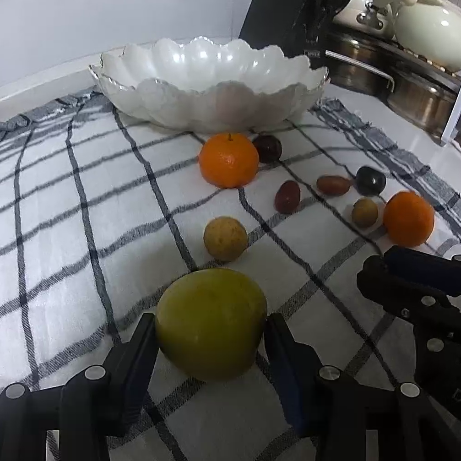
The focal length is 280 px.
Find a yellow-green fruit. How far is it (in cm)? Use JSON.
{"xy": [210, 316], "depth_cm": 9.5}
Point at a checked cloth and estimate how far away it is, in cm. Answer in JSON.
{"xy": [27, 245], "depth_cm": 17.5}
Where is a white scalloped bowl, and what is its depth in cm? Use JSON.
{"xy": [264, 94], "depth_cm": 20.9}
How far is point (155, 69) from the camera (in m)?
0.355
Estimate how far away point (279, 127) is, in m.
0.294
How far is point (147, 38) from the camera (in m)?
0.376
